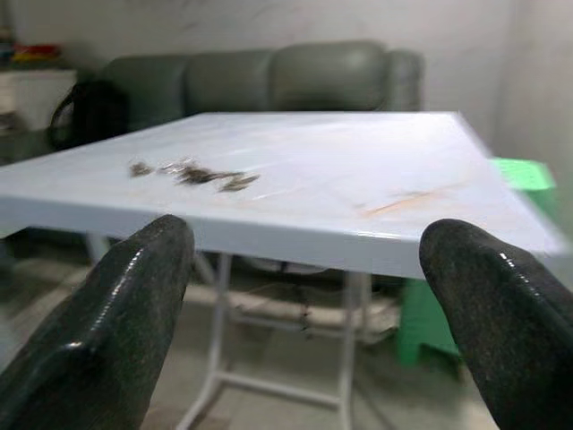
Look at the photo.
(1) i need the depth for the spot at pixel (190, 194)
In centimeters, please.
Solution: 44.8
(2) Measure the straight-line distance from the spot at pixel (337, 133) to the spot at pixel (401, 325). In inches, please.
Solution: 24.8
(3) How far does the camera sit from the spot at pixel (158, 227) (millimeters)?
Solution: 87
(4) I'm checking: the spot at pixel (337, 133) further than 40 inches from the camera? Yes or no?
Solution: no
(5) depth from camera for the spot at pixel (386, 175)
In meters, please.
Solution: 0.483
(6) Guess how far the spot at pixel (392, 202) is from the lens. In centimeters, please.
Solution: 38.8
